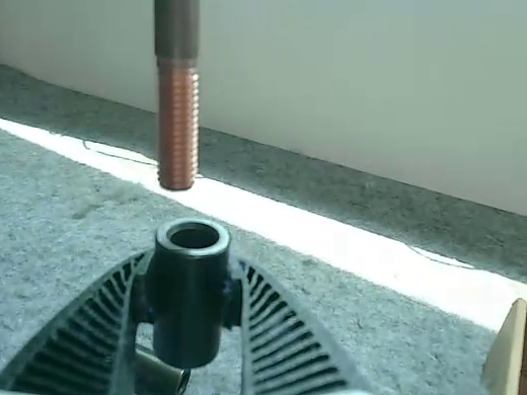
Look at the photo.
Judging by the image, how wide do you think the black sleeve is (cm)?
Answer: 2.1 cm
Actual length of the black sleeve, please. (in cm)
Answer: 3.8 cm
